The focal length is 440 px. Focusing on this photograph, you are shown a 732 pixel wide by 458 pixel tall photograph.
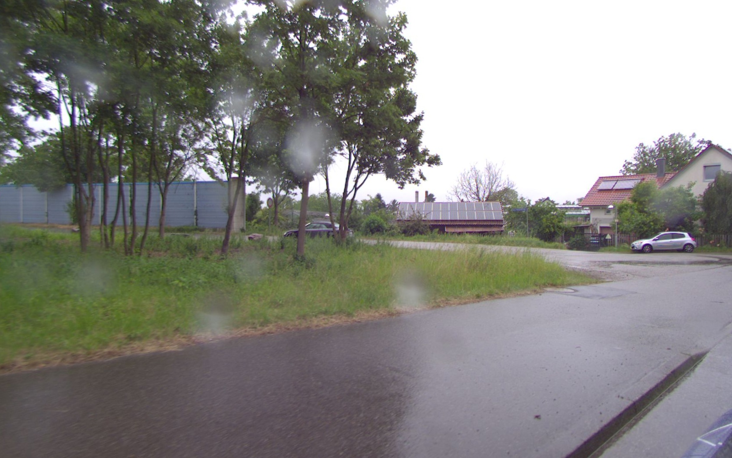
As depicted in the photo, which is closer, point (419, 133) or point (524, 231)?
point (419, 133)

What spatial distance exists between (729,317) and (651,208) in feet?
108

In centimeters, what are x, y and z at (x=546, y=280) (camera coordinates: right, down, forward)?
(425, 116, 1038)

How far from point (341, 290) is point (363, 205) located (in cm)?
3479

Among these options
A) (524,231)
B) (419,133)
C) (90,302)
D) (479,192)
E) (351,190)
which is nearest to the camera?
(90,302)

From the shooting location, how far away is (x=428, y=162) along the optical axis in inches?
808

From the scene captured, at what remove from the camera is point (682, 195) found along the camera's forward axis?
116 feet

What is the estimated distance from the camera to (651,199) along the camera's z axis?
36.3m

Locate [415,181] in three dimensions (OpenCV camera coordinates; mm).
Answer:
(2281, -2144, 20374)

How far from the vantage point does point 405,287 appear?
8.40 metres

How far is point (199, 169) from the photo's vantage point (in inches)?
1048

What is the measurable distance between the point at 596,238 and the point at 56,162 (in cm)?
5387

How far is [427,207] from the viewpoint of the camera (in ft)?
144

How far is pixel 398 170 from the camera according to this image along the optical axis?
61.2 ft

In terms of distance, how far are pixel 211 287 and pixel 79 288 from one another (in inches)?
83.4

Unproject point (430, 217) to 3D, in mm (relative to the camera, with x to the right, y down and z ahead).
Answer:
(6172, -1088, 42274)

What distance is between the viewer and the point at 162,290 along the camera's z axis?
734cm

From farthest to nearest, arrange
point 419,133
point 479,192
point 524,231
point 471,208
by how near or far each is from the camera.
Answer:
point 479,192
point 471,208
point 524,231
point 419,133

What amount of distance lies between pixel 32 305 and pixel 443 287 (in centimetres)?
630

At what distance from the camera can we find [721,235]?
33572 millimetres

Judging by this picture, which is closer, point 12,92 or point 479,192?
point 12,92

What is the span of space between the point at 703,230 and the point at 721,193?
10.7 ft

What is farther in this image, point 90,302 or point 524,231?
point 524,231
